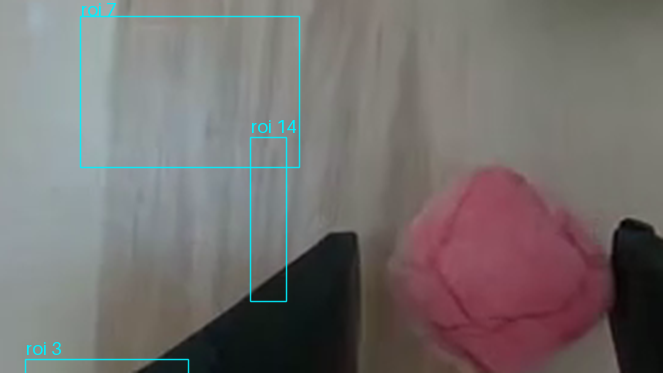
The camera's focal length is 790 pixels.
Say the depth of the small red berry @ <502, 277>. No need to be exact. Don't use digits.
ninety-seven millimetres

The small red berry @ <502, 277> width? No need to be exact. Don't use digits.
twenty-five millimetres

